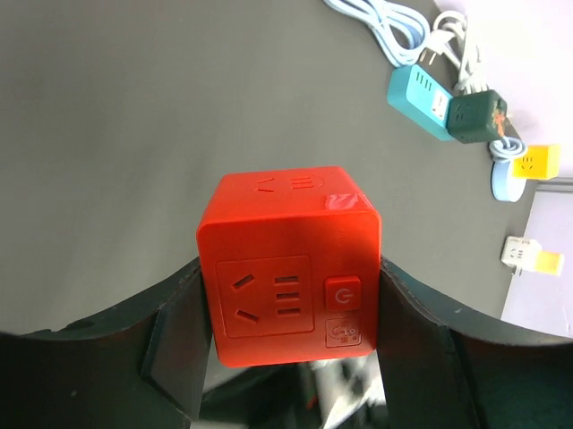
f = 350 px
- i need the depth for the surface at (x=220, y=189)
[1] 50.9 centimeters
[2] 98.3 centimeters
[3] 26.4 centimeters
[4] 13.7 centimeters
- [4] 13.7 centimeters
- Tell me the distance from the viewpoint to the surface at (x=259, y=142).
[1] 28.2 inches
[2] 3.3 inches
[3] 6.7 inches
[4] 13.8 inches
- [4] 13.8 inches
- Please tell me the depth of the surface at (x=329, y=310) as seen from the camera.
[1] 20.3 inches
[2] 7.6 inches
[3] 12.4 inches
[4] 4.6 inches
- [4] 4.6 inches
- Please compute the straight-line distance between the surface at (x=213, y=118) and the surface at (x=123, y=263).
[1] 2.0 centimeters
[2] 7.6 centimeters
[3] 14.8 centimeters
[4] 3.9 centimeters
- [3] 14.8 centimeters
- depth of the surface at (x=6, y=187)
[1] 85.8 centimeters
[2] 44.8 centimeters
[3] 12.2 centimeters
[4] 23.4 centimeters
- [4] 23.4 centimeters
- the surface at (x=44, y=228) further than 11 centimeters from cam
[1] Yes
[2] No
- [1] Yes
